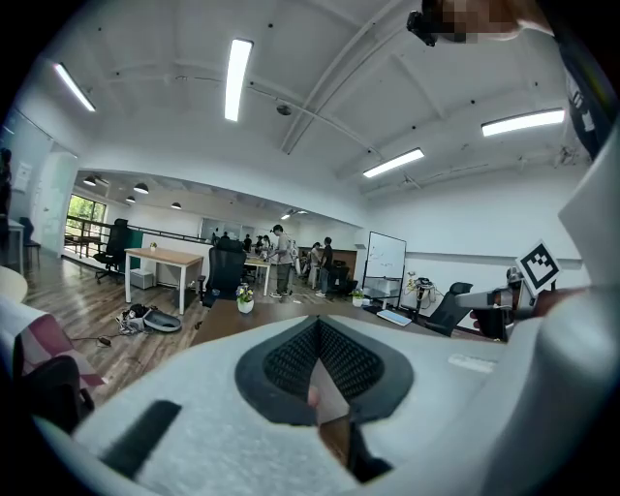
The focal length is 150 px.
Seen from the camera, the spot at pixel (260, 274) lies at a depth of 456 cm.
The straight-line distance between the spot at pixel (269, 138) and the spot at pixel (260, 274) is 390 cm.
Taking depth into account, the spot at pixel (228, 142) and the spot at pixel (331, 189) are 271 cm apart.
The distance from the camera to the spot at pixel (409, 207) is 320 cm.
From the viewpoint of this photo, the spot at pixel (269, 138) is 284 cm away.
